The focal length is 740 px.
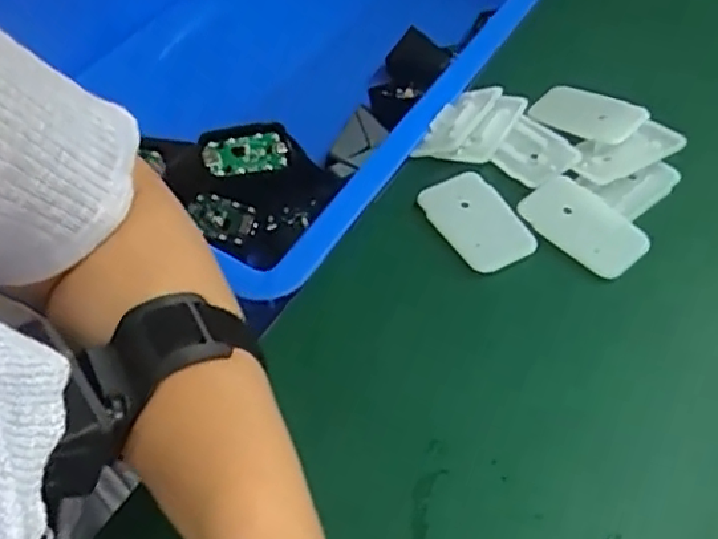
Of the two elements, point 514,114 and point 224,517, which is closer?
point 224,517

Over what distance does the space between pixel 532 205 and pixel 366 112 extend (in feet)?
0.762

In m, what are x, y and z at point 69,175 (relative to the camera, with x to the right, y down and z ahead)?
(-0.111, -0.036, 0.283)

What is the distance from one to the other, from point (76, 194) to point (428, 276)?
19.4cm

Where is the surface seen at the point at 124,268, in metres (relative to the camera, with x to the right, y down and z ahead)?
(-0.105, 0.000, 0.332)

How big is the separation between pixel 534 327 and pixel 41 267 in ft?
0.765

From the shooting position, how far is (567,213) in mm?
417

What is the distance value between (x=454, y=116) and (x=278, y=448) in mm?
271

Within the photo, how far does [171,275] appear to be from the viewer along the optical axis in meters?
0.335

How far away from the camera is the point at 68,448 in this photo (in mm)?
250

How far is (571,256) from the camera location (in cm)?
40.8

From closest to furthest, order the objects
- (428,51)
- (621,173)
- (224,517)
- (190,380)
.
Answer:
(224,517) → (190,380) → (621,173) → (428,51)

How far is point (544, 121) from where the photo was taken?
46.6cm

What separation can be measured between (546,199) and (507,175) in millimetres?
30

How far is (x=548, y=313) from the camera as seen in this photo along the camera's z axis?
1.261ft

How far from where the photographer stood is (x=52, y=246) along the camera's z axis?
0.953 feet

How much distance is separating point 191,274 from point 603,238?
0.223 m

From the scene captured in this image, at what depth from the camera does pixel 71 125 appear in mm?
282

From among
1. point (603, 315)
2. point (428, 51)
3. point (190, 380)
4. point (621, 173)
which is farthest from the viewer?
point (428, 51)

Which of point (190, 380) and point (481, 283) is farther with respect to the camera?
point (481, 283)

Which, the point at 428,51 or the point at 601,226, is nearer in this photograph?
the point at 601,226

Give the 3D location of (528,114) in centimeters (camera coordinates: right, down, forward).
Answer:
(10.7, -9.7, 46.5)

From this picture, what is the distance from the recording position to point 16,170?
260mm
